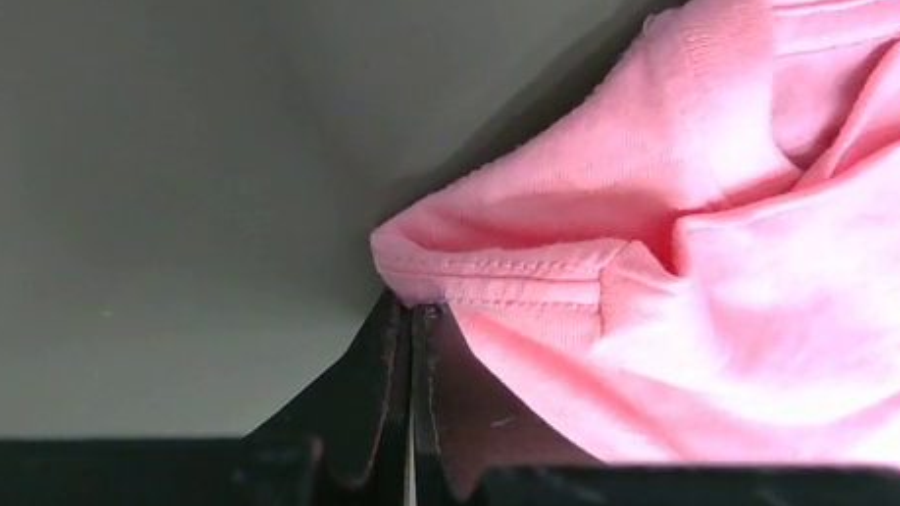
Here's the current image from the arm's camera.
### How far apart are the fingertips and the cloth at (755,257) (centimeters)? Roughly is fine. Answer in JSON.
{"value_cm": 7}

